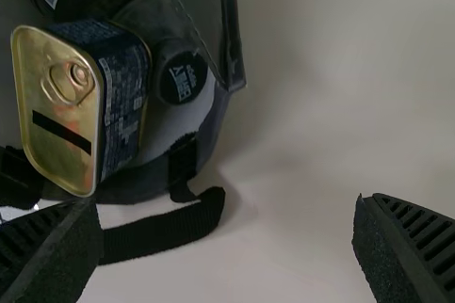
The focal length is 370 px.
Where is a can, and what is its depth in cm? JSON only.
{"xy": [82, 71], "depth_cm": 18.7}
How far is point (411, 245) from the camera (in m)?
0.09
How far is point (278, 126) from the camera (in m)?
0.24
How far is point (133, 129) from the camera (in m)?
0.23
